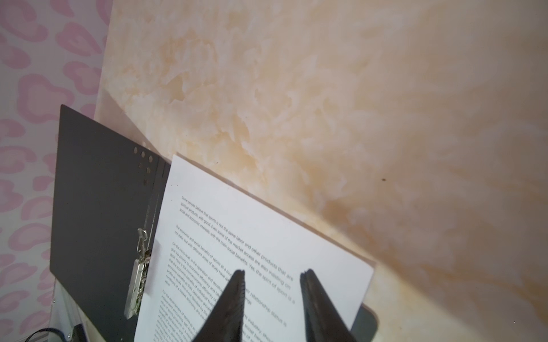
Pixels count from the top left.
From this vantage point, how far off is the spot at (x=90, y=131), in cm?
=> 28.5 cm
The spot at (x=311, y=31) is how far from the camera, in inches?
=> 5.1 in
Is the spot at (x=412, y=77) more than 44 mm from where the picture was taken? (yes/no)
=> yes
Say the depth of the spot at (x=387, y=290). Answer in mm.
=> 104 mm
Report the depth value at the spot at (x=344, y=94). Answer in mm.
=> 118 mm
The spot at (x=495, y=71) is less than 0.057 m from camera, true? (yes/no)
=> no
